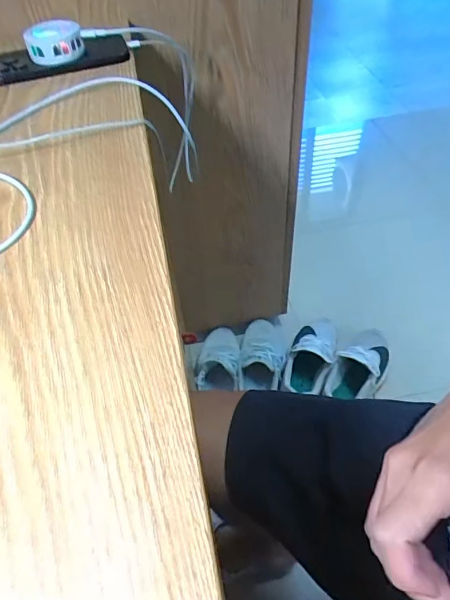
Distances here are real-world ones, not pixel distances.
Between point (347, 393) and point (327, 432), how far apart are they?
562mm

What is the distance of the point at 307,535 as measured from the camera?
428mm

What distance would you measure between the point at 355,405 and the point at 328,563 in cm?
15.1

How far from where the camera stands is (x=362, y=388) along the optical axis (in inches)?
37.26

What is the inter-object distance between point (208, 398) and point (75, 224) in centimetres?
24.7

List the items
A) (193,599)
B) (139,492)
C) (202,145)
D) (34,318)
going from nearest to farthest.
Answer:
(193,599), (139,492), (34,318), (202,145)

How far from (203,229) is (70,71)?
458 mm

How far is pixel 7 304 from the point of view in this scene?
0.879ft

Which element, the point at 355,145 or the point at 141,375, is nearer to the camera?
the point at 141,375

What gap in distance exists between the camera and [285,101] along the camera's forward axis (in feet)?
2.460

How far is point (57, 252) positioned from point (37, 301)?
0.043 metres

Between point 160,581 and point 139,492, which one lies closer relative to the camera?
point 160,581

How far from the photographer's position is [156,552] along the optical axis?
179 mm

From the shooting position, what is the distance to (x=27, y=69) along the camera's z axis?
48.1 cm

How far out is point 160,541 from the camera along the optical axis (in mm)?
181

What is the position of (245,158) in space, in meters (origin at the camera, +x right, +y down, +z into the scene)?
(0.036, -0.251, 0.794)

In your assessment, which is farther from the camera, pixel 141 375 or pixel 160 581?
pixel 141 375

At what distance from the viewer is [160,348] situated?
0.240 metres

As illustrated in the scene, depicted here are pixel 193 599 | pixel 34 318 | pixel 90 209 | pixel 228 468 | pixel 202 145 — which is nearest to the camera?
pixel 193 599

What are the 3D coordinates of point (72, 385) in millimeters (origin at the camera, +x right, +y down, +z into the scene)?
(-78, 44, 229)

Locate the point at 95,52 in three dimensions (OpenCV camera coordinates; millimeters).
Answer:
(-144, -274, 495)

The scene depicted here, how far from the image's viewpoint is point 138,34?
0.509 metres

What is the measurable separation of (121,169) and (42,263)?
0.357ft
